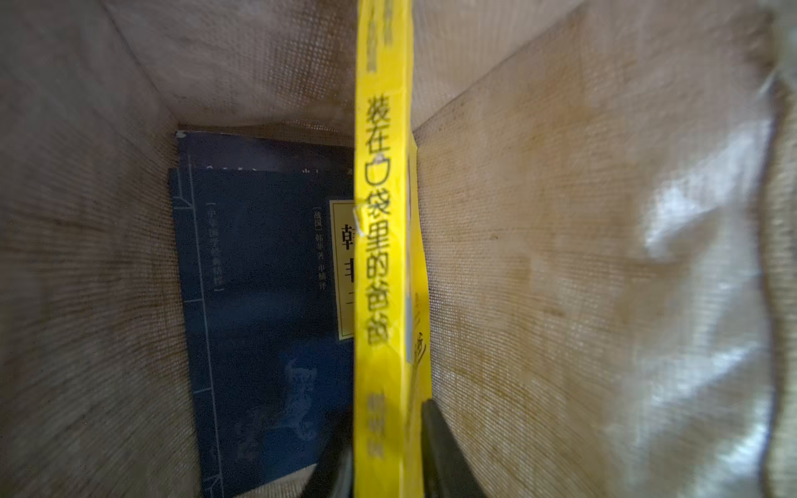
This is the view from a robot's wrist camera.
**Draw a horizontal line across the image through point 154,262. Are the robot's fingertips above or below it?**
Below.

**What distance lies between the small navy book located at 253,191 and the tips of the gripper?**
About 138 millimeters.

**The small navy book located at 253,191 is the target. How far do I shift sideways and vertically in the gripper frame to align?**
Left by 82 millimeters; up by 45 millimeters.

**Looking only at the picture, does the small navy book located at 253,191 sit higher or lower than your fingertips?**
Higher.

